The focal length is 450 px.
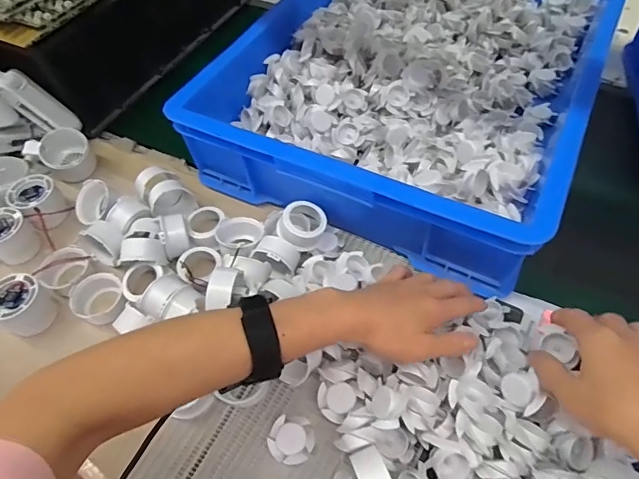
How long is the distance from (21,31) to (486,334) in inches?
23.23

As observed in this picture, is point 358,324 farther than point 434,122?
No

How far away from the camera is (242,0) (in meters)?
0.83

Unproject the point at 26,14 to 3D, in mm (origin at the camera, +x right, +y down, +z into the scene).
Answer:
(-321, -246, 492)

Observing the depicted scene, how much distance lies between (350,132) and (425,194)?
16.6 cm

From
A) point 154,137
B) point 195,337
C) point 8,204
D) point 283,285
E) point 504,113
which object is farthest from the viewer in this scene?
point 154,137

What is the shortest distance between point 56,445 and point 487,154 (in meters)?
0.42

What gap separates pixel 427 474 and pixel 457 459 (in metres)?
0.03

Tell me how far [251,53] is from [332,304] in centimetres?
38.1

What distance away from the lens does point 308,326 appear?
32.9 cm

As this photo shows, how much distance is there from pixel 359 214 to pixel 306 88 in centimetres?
19.0

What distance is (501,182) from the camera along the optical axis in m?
0.43

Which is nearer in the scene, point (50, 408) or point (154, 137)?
point (50, 408)

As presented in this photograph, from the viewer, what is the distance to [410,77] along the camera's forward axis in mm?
552

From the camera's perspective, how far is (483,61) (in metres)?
0.63

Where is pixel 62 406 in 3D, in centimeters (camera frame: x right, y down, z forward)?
(-14.7, 9.6, 25.8)

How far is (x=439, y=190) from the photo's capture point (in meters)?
0.44

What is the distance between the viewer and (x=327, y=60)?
60.7 cm

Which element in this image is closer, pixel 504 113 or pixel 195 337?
pixel 195 337

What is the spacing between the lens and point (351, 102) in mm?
574

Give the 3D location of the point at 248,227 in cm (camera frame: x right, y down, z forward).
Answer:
(-8.0, -1.3, 50.6)

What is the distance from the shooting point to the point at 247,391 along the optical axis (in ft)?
1.42

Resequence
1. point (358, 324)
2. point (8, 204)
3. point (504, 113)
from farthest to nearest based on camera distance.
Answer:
point (504, 113) > point (8, 204) > point (358, 324)
